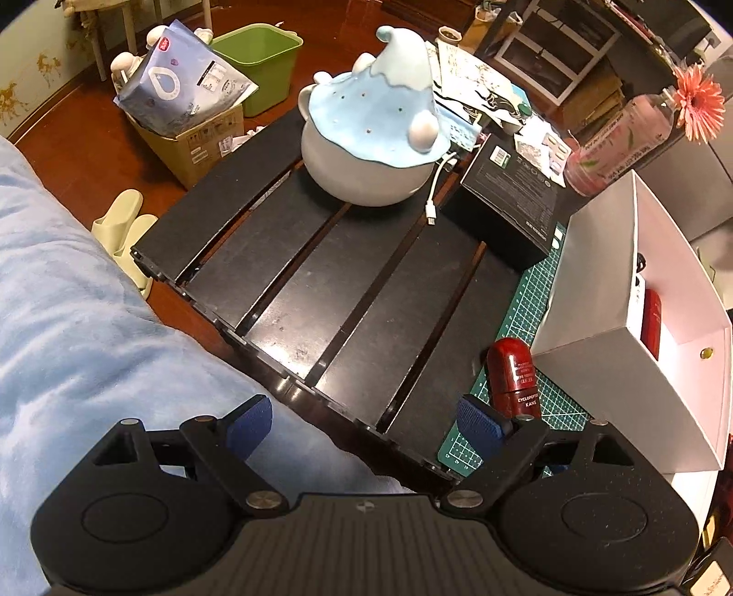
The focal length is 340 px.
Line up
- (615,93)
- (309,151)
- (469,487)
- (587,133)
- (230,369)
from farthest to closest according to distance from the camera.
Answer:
(587,133)
(615,93)
(230,369)
(309,151)
(469,487)

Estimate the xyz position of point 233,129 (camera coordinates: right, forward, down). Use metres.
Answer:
(-0.317, 0.684, -0.458)

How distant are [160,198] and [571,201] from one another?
35.45 inches

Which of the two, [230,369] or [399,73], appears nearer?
[399,73]

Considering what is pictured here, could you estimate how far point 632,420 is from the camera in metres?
0.24

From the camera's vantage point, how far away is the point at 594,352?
0.21 m

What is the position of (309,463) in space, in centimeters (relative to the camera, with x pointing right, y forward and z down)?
(-4.2, 23.4, 10.5)

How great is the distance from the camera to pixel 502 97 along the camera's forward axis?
0.33 metres

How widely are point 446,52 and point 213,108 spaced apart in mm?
518

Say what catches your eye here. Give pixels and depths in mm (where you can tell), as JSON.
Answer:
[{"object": "blue-clad leg", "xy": [69, 321]}, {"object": "flower", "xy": [698, 104]}, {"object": "black slatted table", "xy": [348, 275], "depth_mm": 259}, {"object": "white cable", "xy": [431, 208]}, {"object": "black carton", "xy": [509, 202], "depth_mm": 266}, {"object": "blue-and-white mountain-shaped ornament", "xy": [376, 119], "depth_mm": 195}]

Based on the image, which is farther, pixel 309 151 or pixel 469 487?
pixel 309 151

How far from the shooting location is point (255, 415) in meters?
0.12

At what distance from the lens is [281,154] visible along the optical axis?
27.5 centimetres

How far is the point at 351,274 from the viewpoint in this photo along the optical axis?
26.0cm

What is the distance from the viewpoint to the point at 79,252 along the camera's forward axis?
8.83 inches

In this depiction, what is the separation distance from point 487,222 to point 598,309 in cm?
12.1

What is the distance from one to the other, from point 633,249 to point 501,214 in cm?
11.7

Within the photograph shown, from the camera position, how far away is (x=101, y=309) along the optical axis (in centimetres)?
20.3
